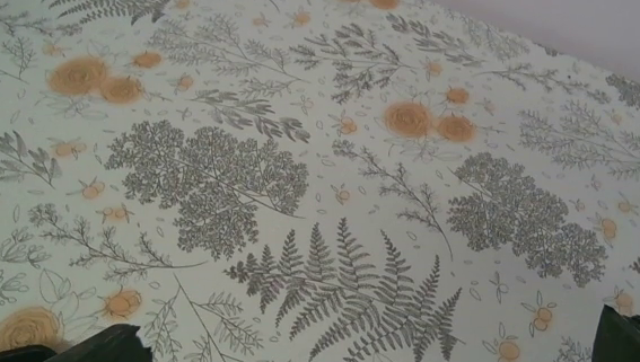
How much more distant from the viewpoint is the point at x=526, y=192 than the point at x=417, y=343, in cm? Estimated 6.1 centimetres.
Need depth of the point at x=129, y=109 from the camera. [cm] The point at x=129, y=109 sits about 40.9 centimetres away.
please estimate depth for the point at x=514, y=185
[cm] Maybe 36.8 centimetres.
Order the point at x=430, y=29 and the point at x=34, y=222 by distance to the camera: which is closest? The point at x=34, y=222, I think.
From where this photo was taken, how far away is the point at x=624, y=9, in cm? The point at x=624, y=9 sits about 39.8 centimetres away.
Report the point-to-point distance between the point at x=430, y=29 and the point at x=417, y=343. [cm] It comes to 30.5 centimetres.
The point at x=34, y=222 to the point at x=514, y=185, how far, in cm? Straight line: 34.8 centimetres.
